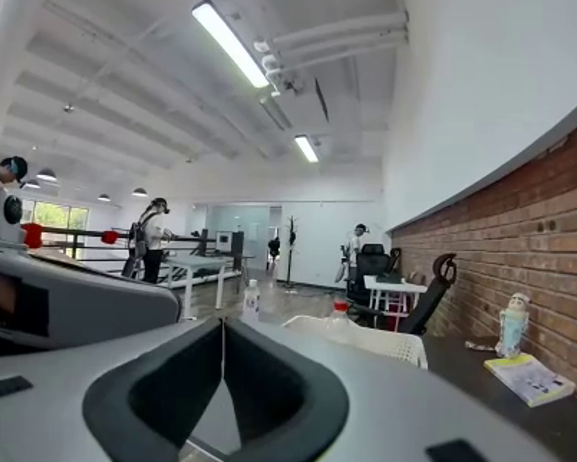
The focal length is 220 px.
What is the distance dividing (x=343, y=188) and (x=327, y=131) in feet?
5.723

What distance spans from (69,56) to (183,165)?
4619mm

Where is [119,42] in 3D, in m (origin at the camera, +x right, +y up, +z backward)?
(-1.933, 2.395, -1.568)

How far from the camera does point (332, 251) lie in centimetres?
534.0

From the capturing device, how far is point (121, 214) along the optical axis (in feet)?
15.698

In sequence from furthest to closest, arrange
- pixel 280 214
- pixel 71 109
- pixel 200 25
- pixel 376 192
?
pixel 280 214 → pixel 376 192 → pixel 71 109 → pixel 200 25

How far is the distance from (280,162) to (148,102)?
367.1 cm

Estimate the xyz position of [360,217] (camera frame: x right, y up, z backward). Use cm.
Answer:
(169.3, 30.1, -518.6)

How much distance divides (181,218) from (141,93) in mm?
3409

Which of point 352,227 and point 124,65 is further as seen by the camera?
point 352,227

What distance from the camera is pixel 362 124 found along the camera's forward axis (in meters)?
3.637

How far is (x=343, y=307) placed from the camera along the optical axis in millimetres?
560

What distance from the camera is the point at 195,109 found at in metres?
3.699

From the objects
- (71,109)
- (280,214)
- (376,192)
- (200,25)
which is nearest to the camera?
(200,25)

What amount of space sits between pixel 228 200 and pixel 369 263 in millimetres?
4034

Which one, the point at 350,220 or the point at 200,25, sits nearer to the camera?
the point at 200,25

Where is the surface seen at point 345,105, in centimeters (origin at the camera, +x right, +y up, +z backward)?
(96.7, 191.1, -316.2)

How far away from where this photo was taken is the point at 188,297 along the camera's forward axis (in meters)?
2.502

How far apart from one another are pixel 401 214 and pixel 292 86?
7.014 feet

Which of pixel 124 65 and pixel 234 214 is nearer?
pixel 124 65

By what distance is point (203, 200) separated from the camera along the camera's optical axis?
5925 millimetres

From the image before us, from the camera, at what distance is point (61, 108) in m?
2.473

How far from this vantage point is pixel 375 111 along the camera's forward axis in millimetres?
3182
